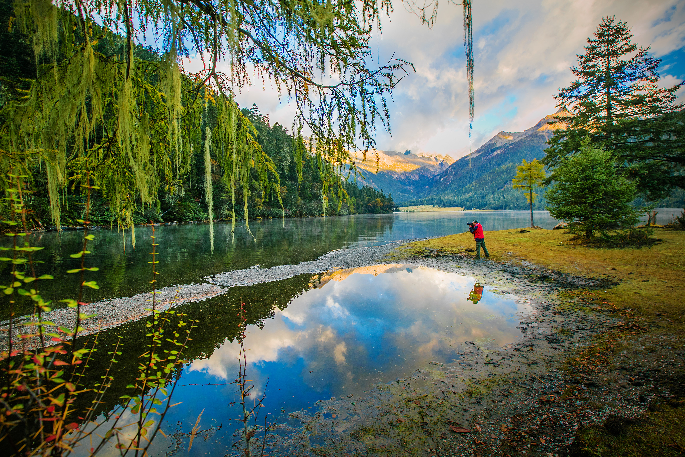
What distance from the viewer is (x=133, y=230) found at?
3.34 metres

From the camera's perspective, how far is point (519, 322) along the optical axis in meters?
7.13

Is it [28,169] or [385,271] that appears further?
[385,271]

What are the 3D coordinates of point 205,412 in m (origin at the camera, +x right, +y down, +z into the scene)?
(-2.26, 3.03, 4.32)

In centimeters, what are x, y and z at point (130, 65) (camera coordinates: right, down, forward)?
(-188, -144, 232)

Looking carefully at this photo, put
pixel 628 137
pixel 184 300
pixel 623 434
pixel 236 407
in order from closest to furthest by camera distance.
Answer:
pixel 623 434
pixel 236 407
pixel 184 300
pixel 628 137

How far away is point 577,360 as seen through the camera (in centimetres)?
510

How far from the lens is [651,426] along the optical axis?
10.9 ft

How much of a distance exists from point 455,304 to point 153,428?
811cm

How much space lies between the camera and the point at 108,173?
9.36 ft

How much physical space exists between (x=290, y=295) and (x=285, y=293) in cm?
32

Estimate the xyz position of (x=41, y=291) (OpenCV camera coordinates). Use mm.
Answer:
(-11602, 2434, 10086)

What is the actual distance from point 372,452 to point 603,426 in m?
3.07

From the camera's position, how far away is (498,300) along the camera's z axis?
349 inches

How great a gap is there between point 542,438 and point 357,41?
5.51 metres

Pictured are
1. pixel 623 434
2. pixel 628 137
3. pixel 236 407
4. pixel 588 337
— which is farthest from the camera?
pixel 628 137

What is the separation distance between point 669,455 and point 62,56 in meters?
10.2

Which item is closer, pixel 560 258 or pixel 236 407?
pixel 236 407

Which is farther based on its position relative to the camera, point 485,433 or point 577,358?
point 577,358

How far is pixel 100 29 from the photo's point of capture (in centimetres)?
290

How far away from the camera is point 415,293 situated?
1005 cm

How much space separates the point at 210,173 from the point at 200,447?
152 inches

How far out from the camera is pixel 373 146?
331 centimetres
